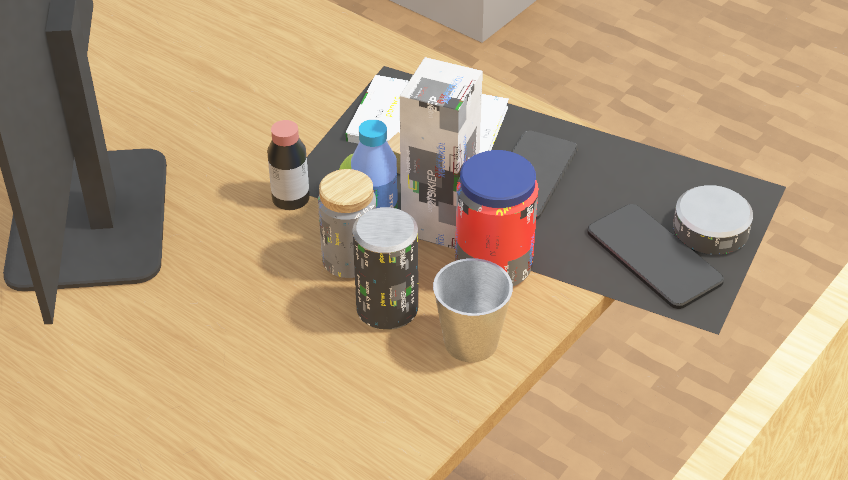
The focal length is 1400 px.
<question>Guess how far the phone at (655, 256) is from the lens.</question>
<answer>1.54 metres</answer>
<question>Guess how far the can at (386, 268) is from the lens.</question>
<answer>1.40 metres</answer>
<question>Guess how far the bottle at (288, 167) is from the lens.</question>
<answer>1.56 metres</answer>
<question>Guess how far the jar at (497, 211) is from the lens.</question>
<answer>1.43 metres</answer>
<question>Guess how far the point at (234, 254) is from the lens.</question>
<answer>1.55 metres</answer>
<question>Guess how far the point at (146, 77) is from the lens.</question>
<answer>1.78 metres</answer>
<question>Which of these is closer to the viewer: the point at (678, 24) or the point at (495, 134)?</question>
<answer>the point at (495, 134)</answer>
